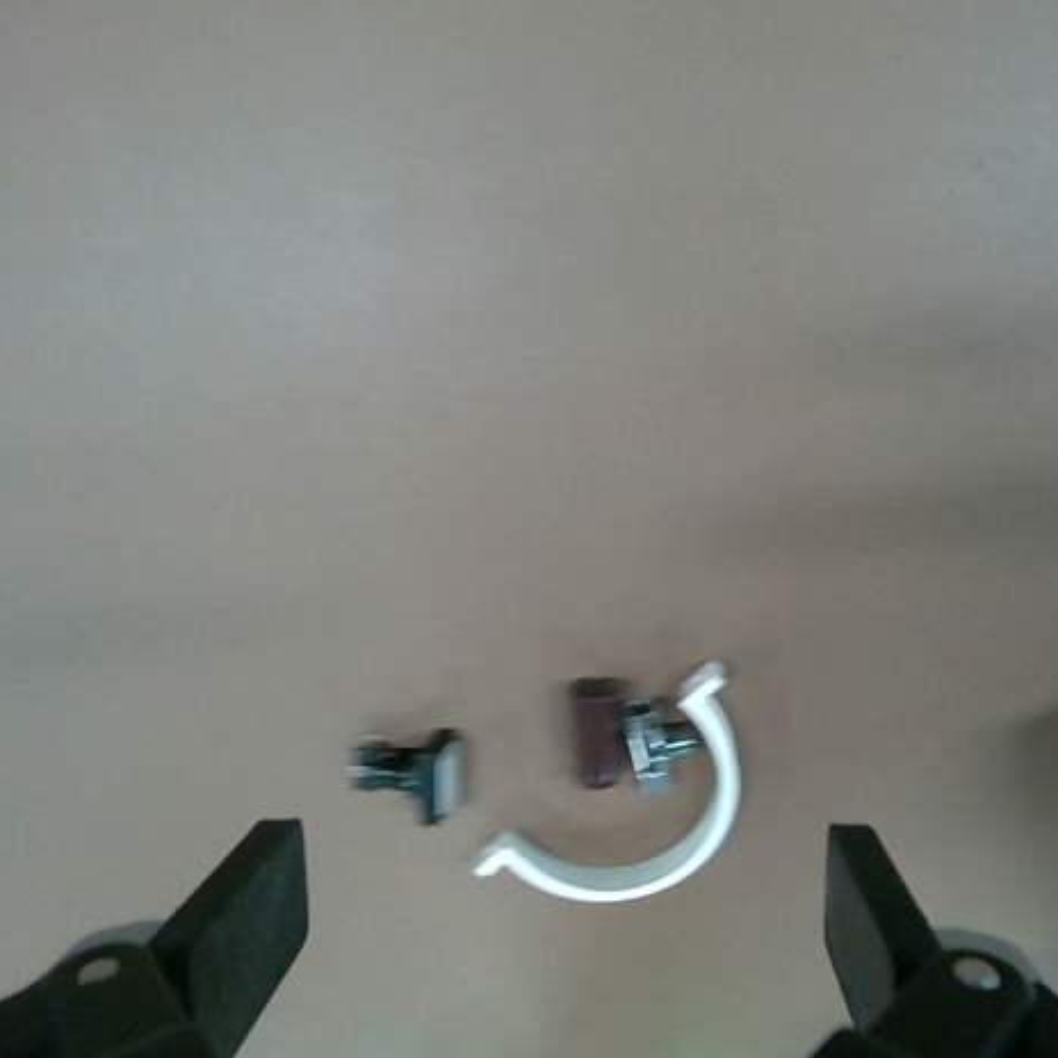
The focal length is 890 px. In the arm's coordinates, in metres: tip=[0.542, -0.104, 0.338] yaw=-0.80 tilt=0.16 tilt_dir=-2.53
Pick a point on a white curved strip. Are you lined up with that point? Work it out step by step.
White curved strip: pixel (571, 881)
Where the gripper would land: (617, 497)
Error right in the picture ≈ -0.035 m
Error up in the picture ≈ -0.247 m
Picture right, in the arm's axes = (cos(yaw), sin(yaw)) = (cos(-0.80), sin(-0.80)) = (0.697, -0.717)
Picture up, in the arm's axes = (-sin(yaw), cos(yaw)) = (0.717, 0.697)
Move = error right × picture right + error up × picture up = -0.035 × (0.697, -0.717) + (-0.247) × (0.717, 0.697) = (-0.201, -0.147) m
Goal = tip + move = (0.542, -0.104) + (-0.201, -0.147) = (0.341, -0.251) m
Length of the move = √((-0.201)² + (-0.147)²) = 0.249 m
Lined up (within 0.02 m)? 0.249 ≥ 0.02, so no
